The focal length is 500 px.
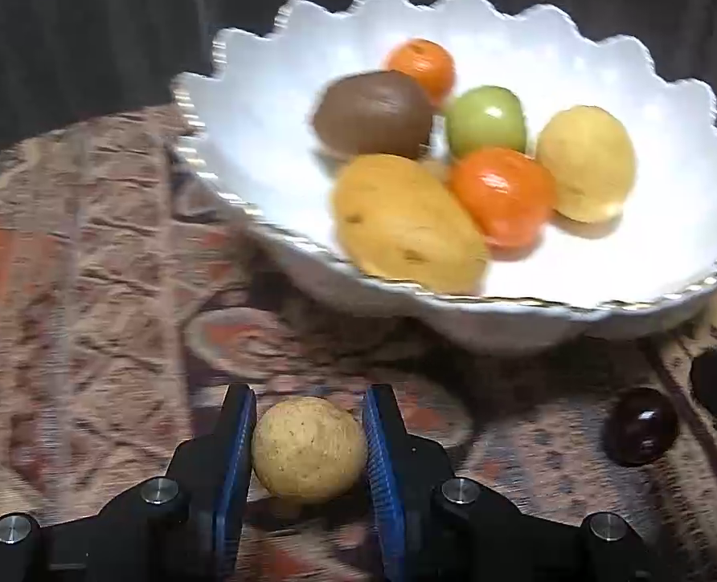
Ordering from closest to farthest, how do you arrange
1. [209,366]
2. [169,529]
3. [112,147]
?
[169,529] < [209,366] < [112,147]

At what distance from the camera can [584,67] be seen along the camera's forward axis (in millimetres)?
276

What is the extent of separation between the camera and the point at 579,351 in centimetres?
18.8

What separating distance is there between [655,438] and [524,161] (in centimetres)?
12.3

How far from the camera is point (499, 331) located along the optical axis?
0.129 m

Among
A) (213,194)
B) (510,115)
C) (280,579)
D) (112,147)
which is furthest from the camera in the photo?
(112,147)

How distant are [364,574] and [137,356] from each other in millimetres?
119

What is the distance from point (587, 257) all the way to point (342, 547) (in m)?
0.165

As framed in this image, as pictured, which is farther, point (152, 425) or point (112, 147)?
point (112, 147)

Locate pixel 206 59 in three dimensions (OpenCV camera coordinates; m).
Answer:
(-0.203, -0.317, 0.600)

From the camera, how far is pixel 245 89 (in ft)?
0.797

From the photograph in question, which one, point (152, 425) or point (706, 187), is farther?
point (706, 187)

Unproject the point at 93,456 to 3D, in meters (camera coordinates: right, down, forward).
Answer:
(-0.093, 0.060, 0.151)

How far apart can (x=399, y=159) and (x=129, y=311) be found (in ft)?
0.433

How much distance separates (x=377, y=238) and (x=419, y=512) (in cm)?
11.6

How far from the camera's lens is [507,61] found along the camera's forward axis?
0.982 feet

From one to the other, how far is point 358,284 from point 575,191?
0.126 metres

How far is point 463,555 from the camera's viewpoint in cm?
6.9

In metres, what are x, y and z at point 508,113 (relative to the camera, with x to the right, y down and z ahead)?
(0.073, -0.083, 0.218)

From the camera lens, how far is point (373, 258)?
181 mm

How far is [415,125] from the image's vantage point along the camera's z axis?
0.221 m

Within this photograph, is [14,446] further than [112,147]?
No

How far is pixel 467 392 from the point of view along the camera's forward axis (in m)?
0.177
